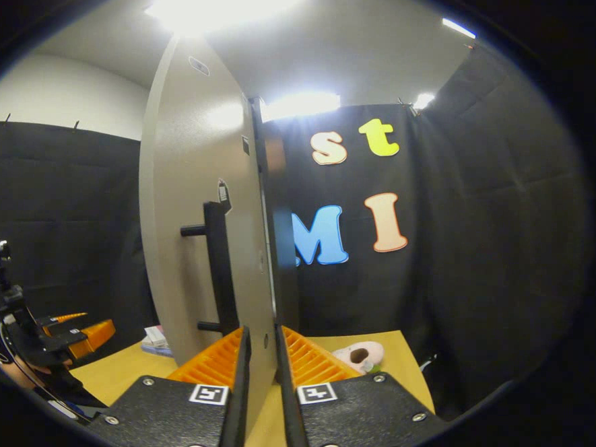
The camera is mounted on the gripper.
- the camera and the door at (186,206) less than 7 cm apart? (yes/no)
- No
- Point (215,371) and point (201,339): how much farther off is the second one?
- About 7.2 cm
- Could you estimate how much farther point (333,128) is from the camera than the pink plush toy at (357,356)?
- About 57.7 cm
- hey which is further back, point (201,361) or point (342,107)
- Point (342,107)
